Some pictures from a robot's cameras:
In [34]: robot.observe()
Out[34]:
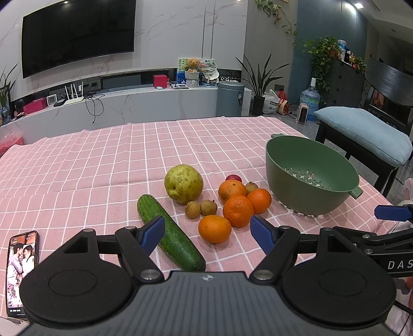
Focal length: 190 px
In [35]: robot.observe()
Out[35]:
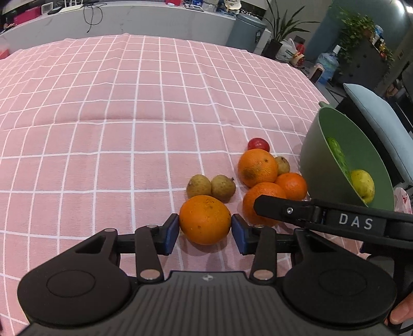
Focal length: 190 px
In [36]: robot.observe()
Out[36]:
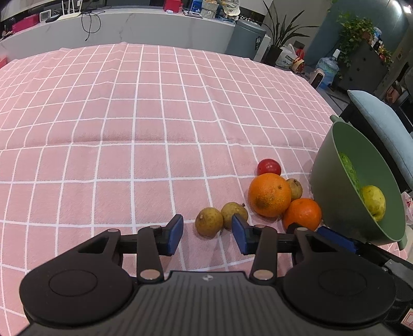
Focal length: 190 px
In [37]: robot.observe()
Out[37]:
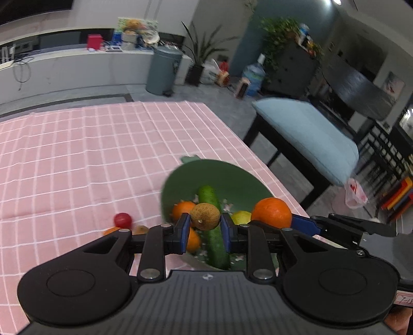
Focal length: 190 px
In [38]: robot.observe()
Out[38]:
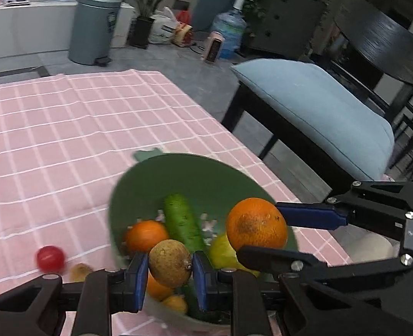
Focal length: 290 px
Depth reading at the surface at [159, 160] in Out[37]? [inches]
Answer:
Roughly 16.0 in.
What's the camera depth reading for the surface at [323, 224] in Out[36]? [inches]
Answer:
Roughly 8.6 in.
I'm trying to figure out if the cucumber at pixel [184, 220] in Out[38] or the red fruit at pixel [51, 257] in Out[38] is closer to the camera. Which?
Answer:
The red fruit.
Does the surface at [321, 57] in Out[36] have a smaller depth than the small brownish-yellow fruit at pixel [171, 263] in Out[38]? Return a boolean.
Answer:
False
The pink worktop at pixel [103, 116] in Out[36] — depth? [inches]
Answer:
Roughly 8.8 in.
